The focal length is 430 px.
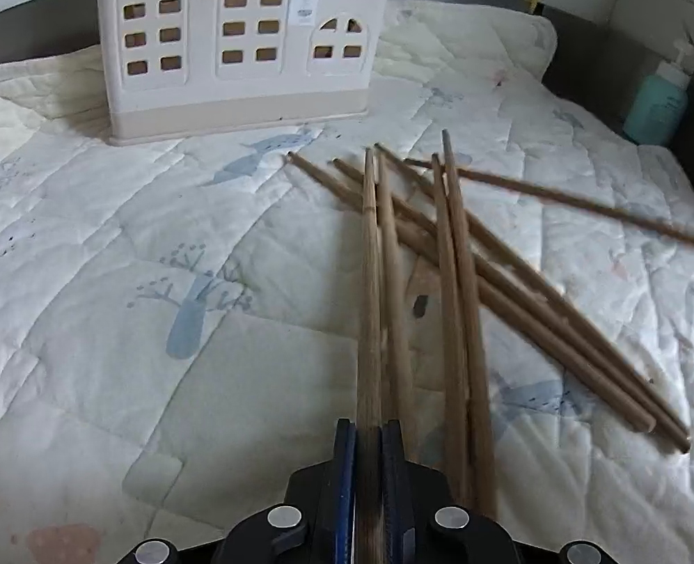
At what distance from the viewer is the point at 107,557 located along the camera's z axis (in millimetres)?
91

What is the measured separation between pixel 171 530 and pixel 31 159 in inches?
10.67

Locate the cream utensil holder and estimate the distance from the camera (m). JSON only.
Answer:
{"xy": [235, 35], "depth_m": 0.229}

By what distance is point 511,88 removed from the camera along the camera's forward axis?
433 mm

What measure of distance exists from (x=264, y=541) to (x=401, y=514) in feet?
0.09

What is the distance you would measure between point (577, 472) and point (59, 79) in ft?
1.28

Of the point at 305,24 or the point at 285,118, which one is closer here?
the point at 305,24

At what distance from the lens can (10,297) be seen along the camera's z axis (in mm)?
152

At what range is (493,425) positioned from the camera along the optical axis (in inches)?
5.45

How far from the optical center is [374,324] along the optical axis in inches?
6.21

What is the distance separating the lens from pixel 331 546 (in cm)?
7.0

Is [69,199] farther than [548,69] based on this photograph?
No

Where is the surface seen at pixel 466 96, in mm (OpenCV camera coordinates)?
(114, -185, 383)

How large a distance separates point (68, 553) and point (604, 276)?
0.888ft

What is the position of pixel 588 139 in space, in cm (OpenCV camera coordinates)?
(23.6, -14.8, 36.3)

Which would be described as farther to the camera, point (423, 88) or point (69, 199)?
point (423, 88)

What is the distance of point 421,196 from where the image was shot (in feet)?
0.77

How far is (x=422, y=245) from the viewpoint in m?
0.20

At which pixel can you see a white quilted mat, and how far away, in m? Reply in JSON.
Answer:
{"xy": [54, 306], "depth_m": 0.152}
